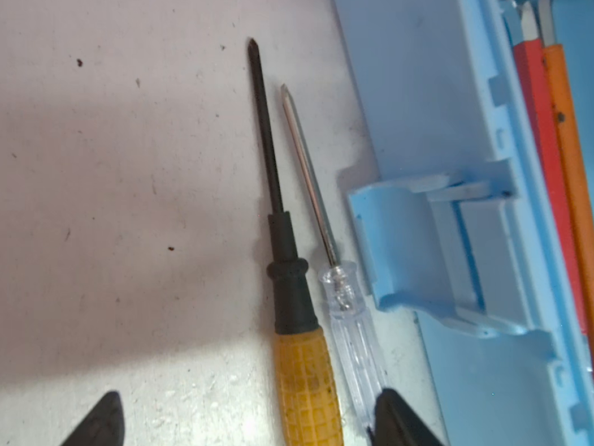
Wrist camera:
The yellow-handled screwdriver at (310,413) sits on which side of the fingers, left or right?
Right.
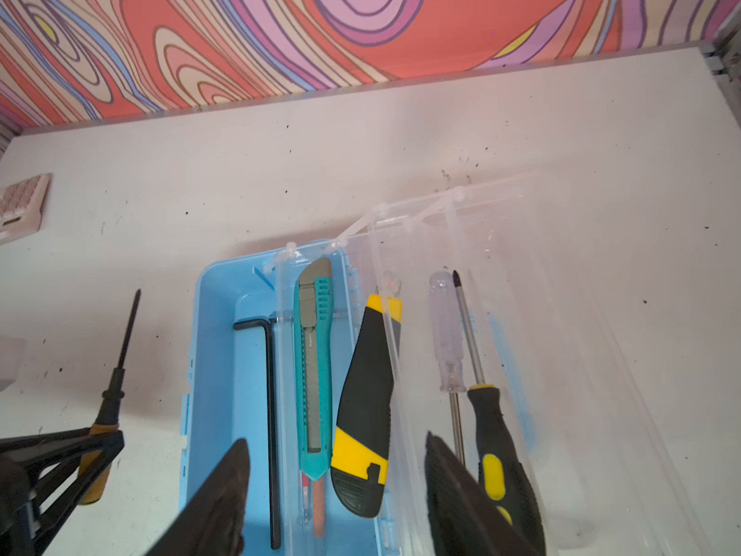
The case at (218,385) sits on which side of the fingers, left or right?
Left.
